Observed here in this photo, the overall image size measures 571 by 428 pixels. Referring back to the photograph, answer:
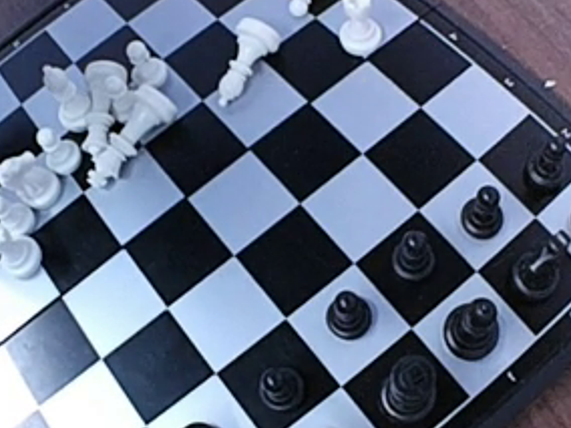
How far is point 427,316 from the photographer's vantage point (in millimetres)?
235

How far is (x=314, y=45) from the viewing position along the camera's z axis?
288 mm

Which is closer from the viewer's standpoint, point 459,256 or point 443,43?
point 459,256

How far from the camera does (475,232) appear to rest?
0.242m

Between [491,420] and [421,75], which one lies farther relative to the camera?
[421,75]

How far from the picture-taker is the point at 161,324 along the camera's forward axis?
246 millimetres

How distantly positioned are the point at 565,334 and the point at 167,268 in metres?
0.148

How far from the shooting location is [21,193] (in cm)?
26.6

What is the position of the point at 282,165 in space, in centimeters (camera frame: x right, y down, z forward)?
(-0.1, -1.9, 26.6)

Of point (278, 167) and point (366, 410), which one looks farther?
point (278, 167)

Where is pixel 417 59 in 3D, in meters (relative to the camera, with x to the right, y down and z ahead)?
(0.056, -0.064, 0.278)

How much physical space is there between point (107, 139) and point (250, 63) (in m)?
0.067

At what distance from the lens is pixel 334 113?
0.895 feet

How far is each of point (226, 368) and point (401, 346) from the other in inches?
2.43

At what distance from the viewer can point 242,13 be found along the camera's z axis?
300mm

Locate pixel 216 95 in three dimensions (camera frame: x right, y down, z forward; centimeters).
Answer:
(-2.9, -5.0, 28.4)

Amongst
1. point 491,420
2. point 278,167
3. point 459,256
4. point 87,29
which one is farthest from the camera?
point 87,29

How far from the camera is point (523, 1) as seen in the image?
30.3 cm

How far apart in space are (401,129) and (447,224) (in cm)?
4.3

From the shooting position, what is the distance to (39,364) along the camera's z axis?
0.246m

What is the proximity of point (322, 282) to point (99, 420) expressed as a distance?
96mm

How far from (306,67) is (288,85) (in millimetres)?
12

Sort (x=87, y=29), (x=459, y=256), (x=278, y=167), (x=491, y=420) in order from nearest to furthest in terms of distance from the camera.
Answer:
(x=491, y=420), (x=459, y=256), (x=278, y=167), (x=87, y=29)
